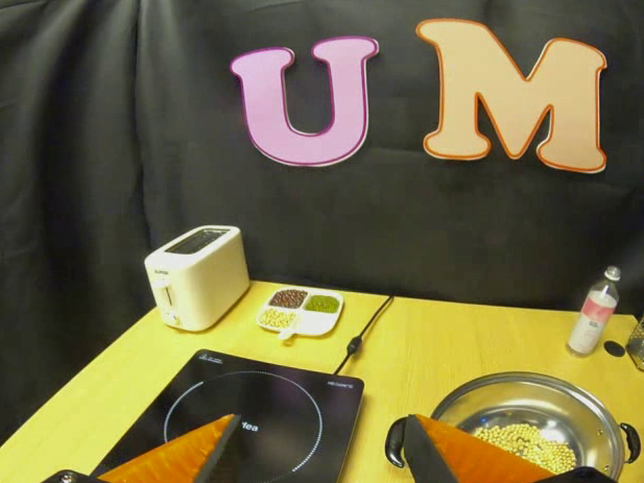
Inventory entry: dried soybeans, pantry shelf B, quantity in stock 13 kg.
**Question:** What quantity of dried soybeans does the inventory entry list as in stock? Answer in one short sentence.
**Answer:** The entry lists 13 kg of dried soybeans in stock.

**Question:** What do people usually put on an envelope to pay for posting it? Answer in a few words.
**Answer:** A postage stamp

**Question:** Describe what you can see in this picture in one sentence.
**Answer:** A wooden table in front of a black curtain holds a white toaster, a black cooktop, a divided dish of beans, a metal pot and a bottle, with two large letters hanging above.

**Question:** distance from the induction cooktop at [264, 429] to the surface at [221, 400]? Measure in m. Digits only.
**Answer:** 0.074

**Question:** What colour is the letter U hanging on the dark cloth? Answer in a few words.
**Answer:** Light purple-pink

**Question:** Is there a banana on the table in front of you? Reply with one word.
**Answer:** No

